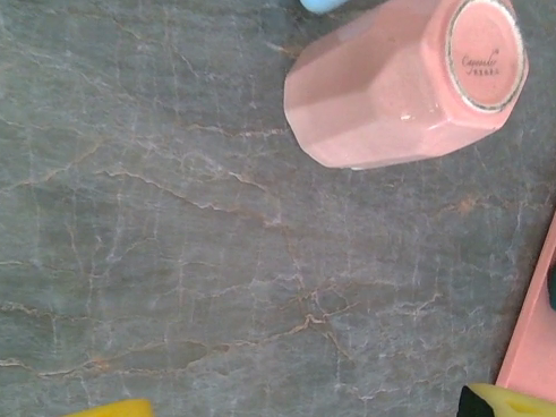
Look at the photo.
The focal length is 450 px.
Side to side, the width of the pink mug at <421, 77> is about 72 millimetres.
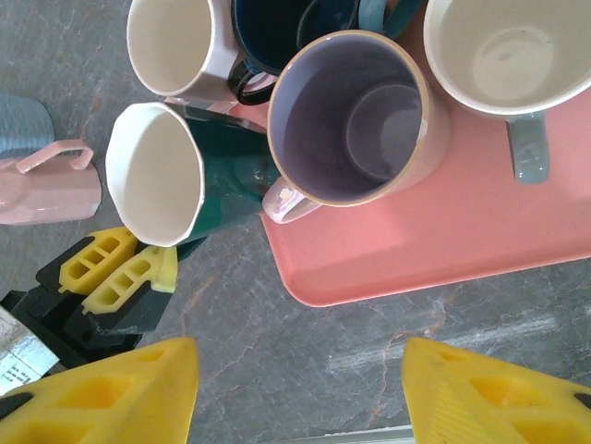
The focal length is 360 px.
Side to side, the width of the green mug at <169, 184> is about 100 millimetres.
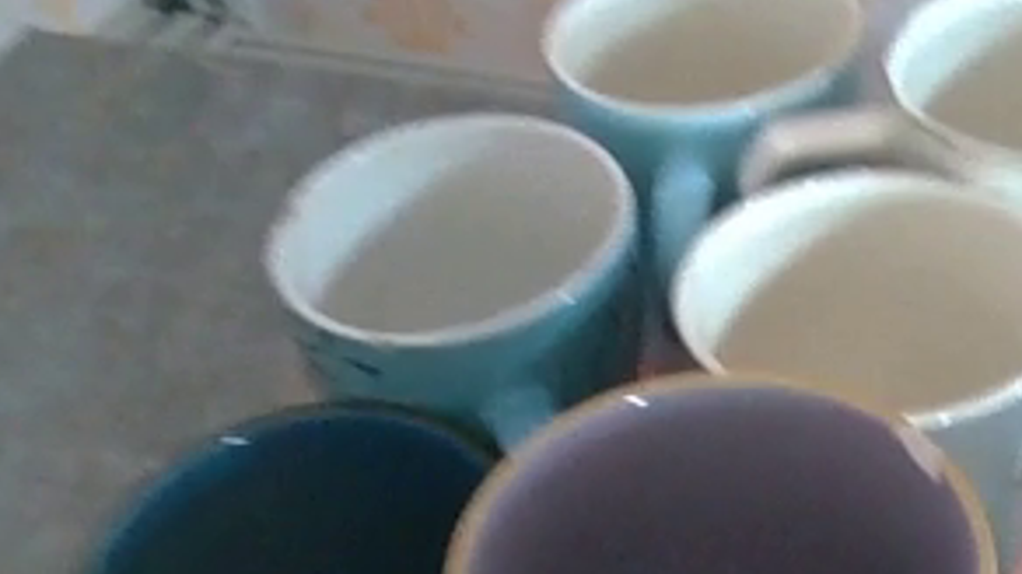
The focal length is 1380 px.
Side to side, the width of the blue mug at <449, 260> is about 80 millimetres.
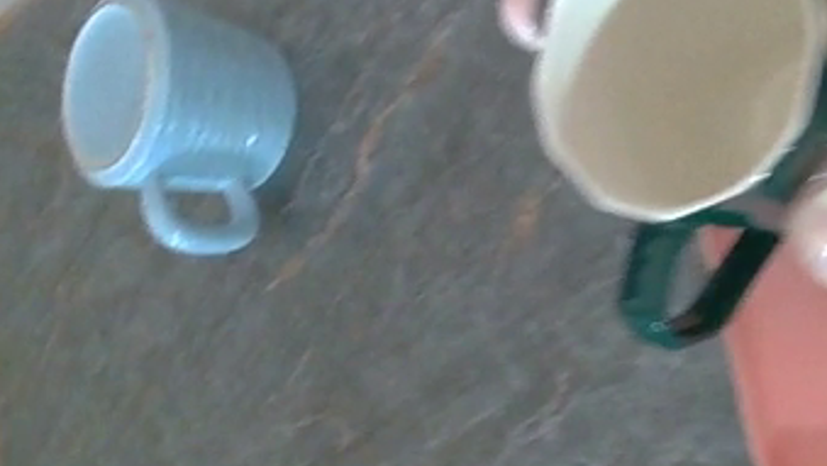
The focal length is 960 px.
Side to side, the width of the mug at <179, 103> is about 119 millimetres.
